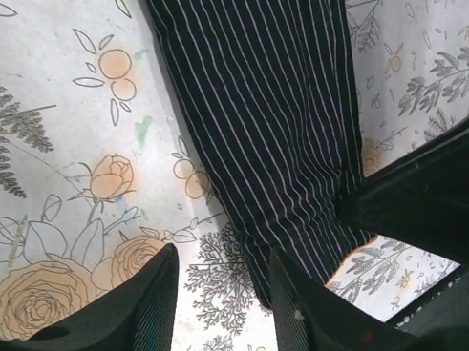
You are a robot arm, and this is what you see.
Operator: State the lateral offset of the cloth located at (250, 24) with respect to the gripper tips.
Robot: right: 0.4 inches
Operator: How far from the camera would you say the cloth located at (250, 24) is?
A. 7.1 inches B. 13.4 inches
Robot: A
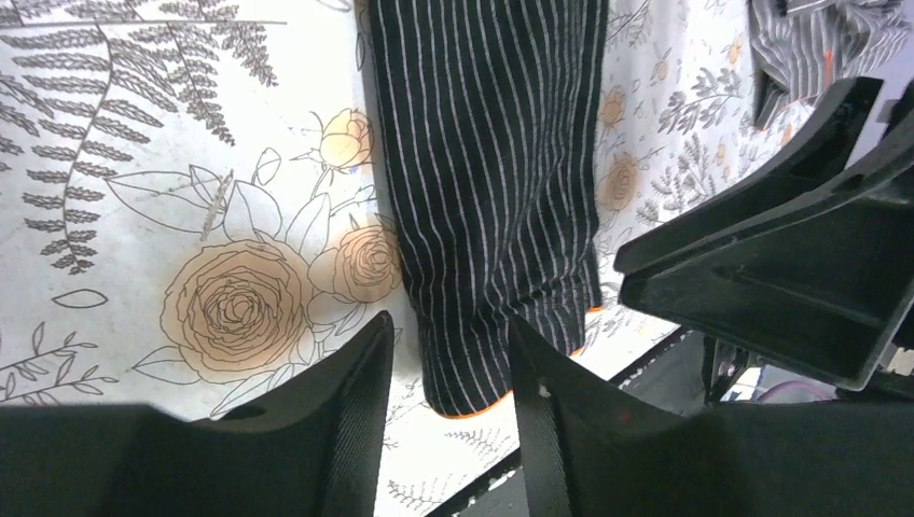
Operator: State the lateral offset of the cloth located at (486, 65) with respect to the gripper tips.
Robot: right: 0.4 inches
Operator: How far from the camera would you say the cloth located at (486, 65) is?
A. 2.8 inches B. 5.9 inches C. 12.3 inches
Robot: B
